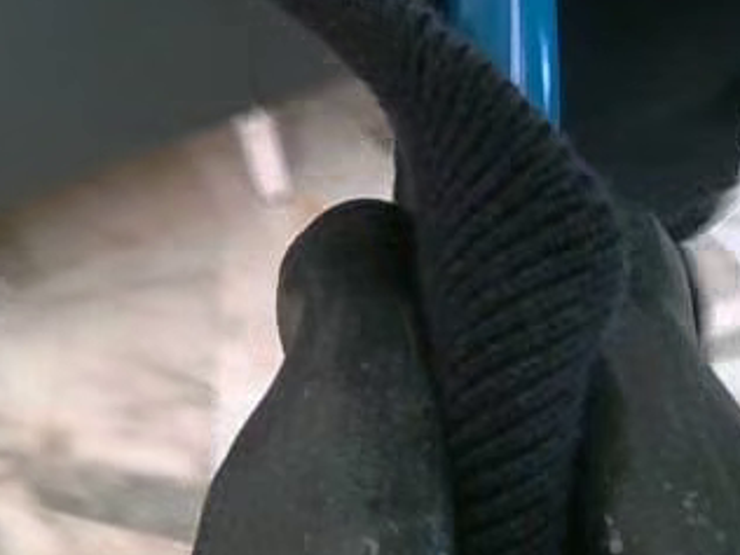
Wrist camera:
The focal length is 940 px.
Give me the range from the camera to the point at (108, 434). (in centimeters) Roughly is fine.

Approx. 85 centimetres

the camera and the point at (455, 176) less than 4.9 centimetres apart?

No

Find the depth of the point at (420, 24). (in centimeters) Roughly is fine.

Approx. 6 centimetres

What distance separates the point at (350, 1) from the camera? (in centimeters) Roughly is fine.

Approx. 7 centimetres

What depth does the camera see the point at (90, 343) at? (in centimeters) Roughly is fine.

Approx. 92 centimetres

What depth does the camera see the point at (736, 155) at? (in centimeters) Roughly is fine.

Approx. 13 centimetres

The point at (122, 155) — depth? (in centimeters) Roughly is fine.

Approx. 80 centimetres

